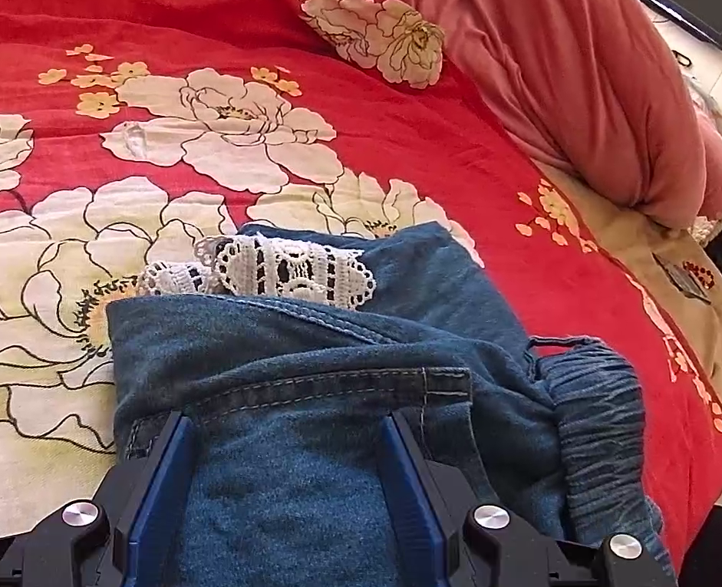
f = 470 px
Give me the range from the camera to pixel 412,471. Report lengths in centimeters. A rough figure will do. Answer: 10 centimeters or so.
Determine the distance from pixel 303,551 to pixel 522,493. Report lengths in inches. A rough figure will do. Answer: Somewhere around 3 inches.
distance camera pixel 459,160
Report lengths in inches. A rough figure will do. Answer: Maybe 17 inches.
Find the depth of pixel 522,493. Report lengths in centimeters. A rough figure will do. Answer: It's about 13 centimeters away.
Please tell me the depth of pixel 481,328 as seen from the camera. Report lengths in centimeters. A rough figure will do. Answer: 21 centimeters from the camera.
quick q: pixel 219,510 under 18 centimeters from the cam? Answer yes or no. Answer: Yes
